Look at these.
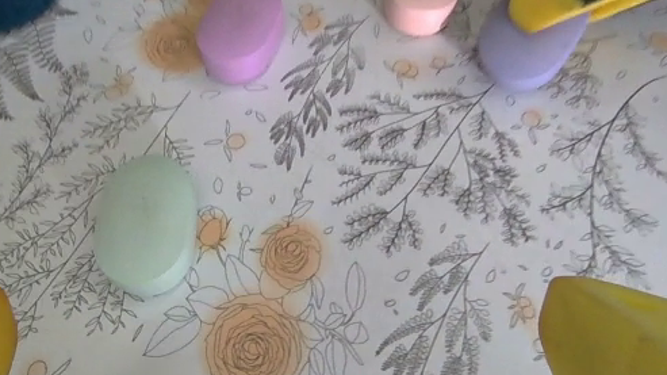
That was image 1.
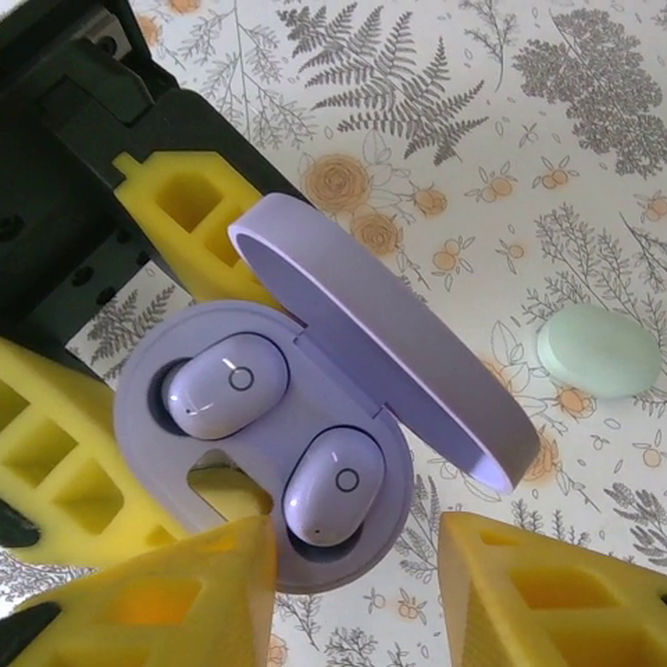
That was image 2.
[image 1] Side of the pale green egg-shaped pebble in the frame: left.
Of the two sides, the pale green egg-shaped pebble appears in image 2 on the right.
